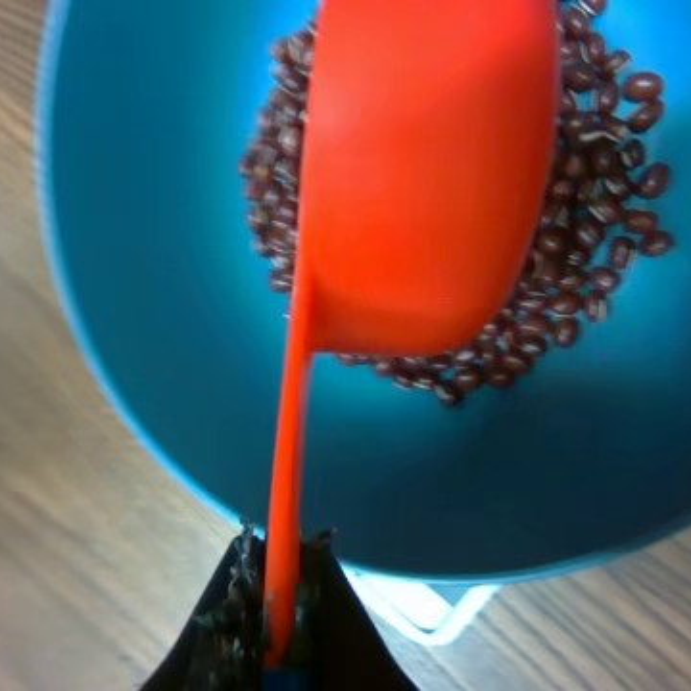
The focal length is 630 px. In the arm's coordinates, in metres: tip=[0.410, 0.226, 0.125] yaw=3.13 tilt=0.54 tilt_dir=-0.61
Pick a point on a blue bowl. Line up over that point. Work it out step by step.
Blue bowl: at (519, 486)
Spot straight below the gripper: (409, 458)
Gap right in the picture ~ 0.026 m
Gap up in the picture ~ 0.000 m
Picture right, in the arm's axes = (cos(yaw), sin(yaw)) = (cos(3.13), sin(3.13)) = (-1.000, 0.012)
Picture up, in the arm's axes = (-sin(yaw), cos(yaw)) = (-0.012, -1.000)
Move = gap right * picture right + gap up * picture up = 0.026 * (-1.000, 0.012) + 0.000 * (-0.012, -1.000) = (-0.026, 0.000) m
New position = tip + move = (0.410, 0.226) + (-0.026, 0.000) = (0.384, 0.226) m
Length of the move = sqrt((-0.026)**2 + 0.000**2) = 0.026 m
Lined up to begin with (within 0.02 m)? 0.026 >= 0.02, so no
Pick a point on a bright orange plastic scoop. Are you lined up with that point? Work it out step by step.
Bright orange plastic scoop: at (428, 141)
Spot straight below the gripper: (409, 458)
Gap right in the picture ~ 0.016 m
Gap up in the picture ~ 0.063 m
Picture right, in the arm's axes = (cos(yaw), sin(yaw)) = (cos(3.13), sin(3.13)) = (-1.000, 0.012)
Picture up, in the arm's axes = (-sin(yaw), cos(yaw)) = (-0.012, -1.000)
Move = gap right * picture right + gap up * picture up = 0.016 * (-1.000, 0.012) + 0.063 * (-0.012, -1.000) = (-0.017, -0.063) m
New position = tip + move = (0.410, 0.226) + (-0.017, -0.063) = (0.393, 0.163) m
Length of the move = sqrt((-0.017)**2 + (-0.063)**2) = 0.065 m
Lined up (within 0.02 m)? 0.065 >= 0.02, so no
